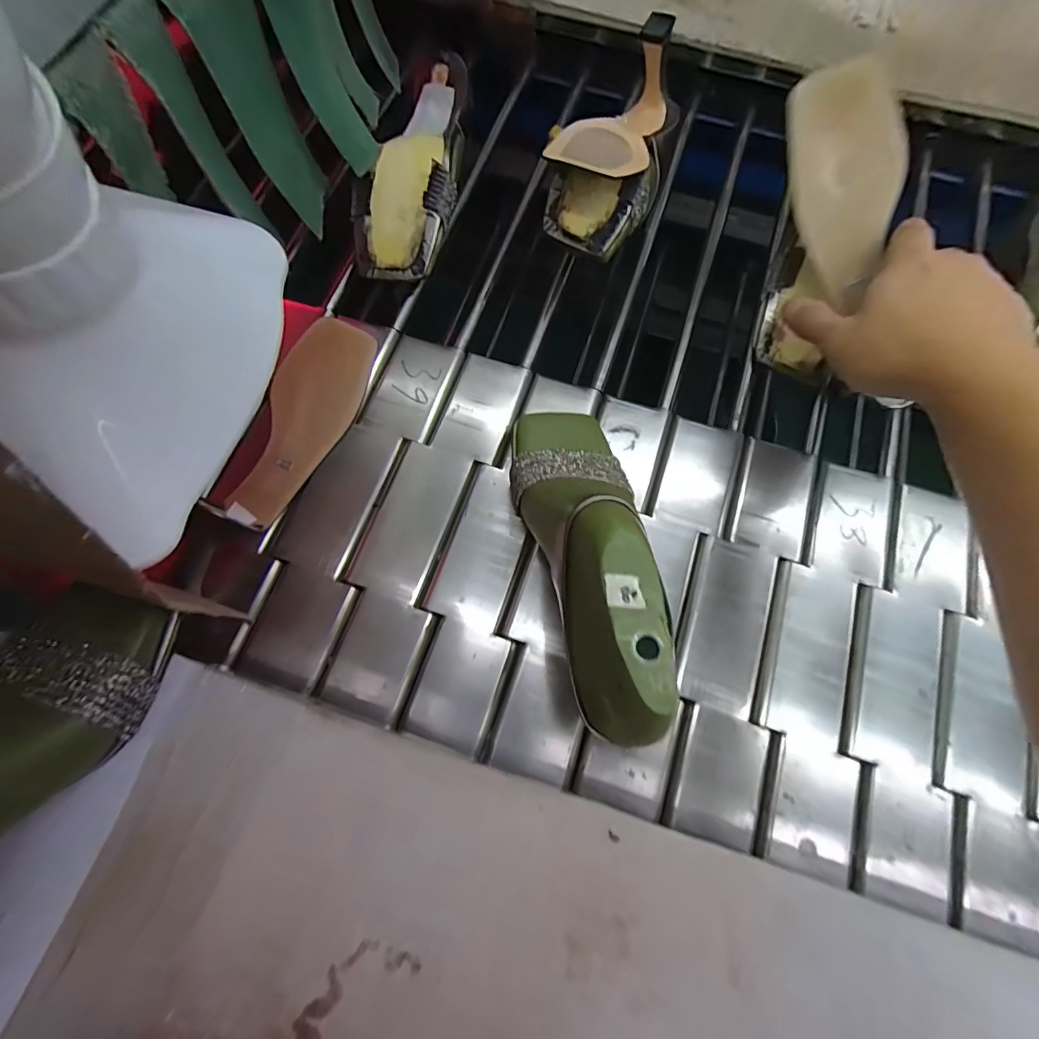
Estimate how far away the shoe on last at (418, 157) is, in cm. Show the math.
Edge pixels: (442, 53), (419, 280)
Physical span ≈ 21.1 cm
Span in the image = √((442 − 419)² + (280 − 53)²) = 228 px
Focal length ≈ 460 px
Depth = focal length × physical span ÷ span in the image = 460 × 21.1 ÷ 228 = 42.6 cm
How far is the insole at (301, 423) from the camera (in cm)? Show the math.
Edge pixels: (343, 320), (259, 530)
Physical span ≈ 18.7 cm
Span in the image = √((343 − 259)² + (530 − 320)²) = 226 px
Depth = focal length × physical span ÷ span in the image = 460 × 18.7 ÷ 226 = 38.1 cm
